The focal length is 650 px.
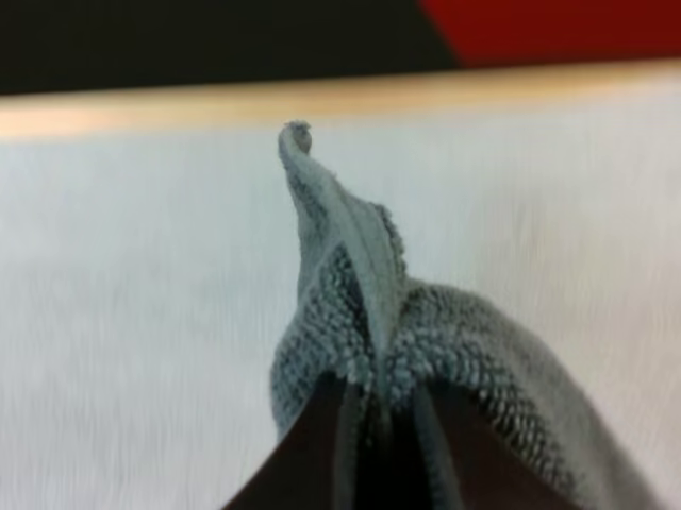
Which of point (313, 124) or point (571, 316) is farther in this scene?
point (313, 124)

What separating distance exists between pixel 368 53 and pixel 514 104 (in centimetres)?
14.4

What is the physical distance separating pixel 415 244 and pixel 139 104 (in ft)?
0.997

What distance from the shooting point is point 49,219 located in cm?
56.2

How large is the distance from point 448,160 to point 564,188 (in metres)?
0.090

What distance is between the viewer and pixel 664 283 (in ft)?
1.422

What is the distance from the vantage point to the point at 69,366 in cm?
49.3

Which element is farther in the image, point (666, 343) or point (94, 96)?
point (94, 96)

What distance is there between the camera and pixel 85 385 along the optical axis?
1.585 feet

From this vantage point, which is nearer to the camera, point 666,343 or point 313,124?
point 666,343

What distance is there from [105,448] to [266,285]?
0.526 feet

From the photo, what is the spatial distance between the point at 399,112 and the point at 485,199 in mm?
114

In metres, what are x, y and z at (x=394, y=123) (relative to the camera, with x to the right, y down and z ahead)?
(0.038, -0.118, 0.539)

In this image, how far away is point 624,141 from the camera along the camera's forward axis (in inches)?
19.20

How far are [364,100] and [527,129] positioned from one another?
13.9 cm

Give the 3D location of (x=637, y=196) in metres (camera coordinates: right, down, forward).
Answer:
(0.206, -0.049, 0.465)

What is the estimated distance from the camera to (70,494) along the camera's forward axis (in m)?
0.448

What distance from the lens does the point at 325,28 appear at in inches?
23.98

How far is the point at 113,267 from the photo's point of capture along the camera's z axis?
1.729ft

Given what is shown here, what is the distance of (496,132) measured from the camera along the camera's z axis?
1.693 feet

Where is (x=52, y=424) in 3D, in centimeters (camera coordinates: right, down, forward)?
(-21.4, 11.6, 47.4)
